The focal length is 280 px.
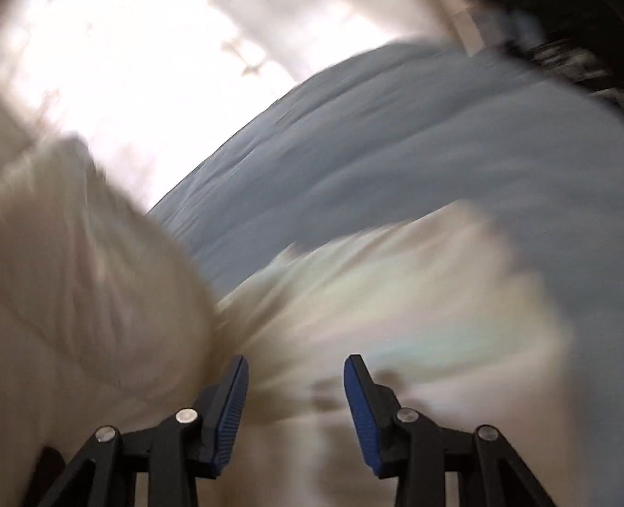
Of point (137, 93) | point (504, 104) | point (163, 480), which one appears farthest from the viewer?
point (137, 93)

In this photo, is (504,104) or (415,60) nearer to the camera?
(504,104)

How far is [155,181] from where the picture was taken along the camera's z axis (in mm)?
1254

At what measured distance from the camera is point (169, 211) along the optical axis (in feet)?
3.116

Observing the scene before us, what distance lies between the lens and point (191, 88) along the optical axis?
97.9 centimetres

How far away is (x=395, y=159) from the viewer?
371 millimetres

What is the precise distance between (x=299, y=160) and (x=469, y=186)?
1.136 ft

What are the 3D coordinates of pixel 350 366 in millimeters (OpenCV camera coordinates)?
(15, 42, 101)

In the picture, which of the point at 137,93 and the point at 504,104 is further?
the point at 137,93

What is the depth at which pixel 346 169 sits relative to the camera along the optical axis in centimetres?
42.2

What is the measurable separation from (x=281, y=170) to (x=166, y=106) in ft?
2.876

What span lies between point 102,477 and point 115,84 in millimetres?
1418

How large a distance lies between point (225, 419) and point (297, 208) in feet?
1.269

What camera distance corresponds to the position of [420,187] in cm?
31.2

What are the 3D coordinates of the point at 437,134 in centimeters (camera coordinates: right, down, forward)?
(17.9, -17.5, 35.2)

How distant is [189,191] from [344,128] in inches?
25.83

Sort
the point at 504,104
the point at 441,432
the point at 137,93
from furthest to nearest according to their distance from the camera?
the point at 137,93 > the point at 504,104 > the point at 441,432

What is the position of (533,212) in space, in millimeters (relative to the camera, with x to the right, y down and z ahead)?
(208, -46, 205)

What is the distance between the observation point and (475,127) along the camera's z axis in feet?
1.035

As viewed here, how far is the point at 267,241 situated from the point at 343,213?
12.7 centimetres

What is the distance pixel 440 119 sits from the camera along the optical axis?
368 mm

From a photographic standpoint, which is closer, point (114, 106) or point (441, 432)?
point (441, 432)

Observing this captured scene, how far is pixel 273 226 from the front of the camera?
44.3 cm
